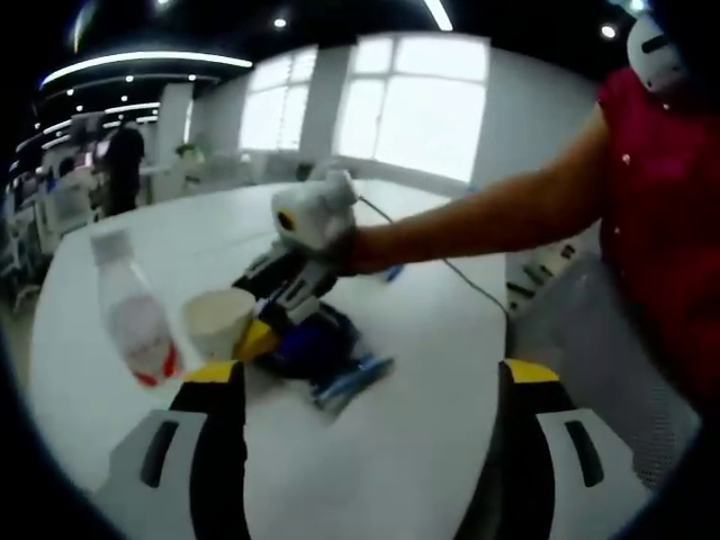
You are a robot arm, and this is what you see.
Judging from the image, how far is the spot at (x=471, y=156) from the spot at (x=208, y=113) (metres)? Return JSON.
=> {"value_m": 5.801}
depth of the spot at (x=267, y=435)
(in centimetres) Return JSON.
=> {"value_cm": 15.3}
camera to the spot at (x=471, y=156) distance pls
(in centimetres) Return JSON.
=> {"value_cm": 215.0}
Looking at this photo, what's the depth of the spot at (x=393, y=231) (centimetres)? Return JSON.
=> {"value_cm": 25.9}
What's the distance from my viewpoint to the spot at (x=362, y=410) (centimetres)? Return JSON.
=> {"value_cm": 20.2}
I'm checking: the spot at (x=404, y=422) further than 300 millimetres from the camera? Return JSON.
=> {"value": false}
